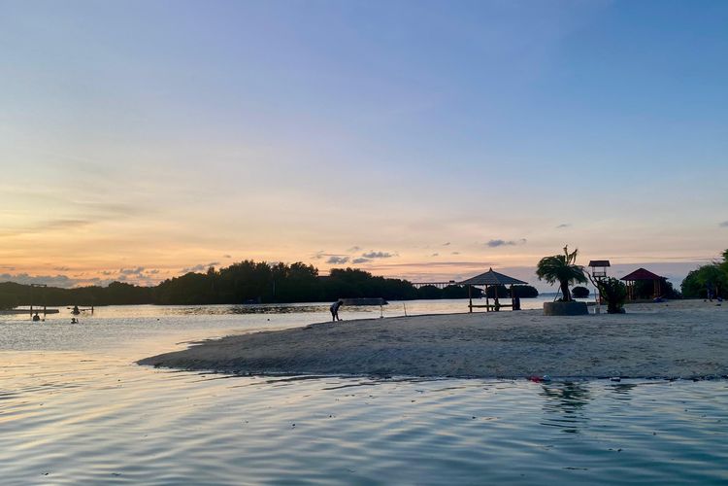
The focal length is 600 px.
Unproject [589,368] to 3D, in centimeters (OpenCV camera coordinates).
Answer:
(733, 408, 1950)

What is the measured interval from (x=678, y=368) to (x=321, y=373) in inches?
466

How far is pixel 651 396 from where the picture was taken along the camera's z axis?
15.2m

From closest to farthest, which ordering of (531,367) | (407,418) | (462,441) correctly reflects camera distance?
(462,441), (407,418), (531,367)

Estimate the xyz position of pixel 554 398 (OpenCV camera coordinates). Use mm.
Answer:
(4862, 3947, 15312)

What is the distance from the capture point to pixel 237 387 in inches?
747

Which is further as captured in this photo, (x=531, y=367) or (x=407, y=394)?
(x=531, y=367)

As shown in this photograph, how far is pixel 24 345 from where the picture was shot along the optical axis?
4344 cm

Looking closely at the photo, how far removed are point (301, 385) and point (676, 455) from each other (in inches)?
458

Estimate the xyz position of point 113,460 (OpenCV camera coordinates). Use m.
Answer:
(-4.41, 3.81, 10.55)

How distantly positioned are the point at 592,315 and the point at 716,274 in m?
32.0

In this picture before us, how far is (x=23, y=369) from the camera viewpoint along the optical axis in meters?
26.5

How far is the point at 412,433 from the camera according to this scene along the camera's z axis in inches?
468

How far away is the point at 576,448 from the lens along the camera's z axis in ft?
34.3

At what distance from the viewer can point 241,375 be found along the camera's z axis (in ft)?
72.6

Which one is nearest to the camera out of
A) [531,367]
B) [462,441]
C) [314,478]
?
[314,478]

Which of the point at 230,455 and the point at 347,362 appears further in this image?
the point at 347,362

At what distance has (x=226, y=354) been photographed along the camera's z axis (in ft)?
88.9

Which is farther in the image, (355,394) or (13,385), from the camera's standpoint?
(13,385)

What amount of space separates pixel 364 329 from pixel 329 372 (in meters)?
11.8

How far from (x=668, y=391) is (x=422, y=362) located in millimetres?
8485

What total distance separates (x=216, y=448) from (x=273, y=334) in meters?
23.8

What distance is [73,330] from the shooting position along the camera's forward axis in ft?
211
